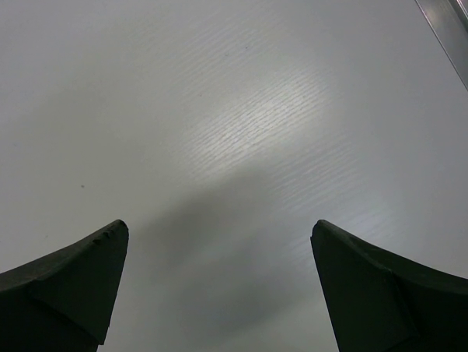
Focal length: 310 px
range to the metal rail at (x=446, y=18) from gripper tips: 9.7 inches.
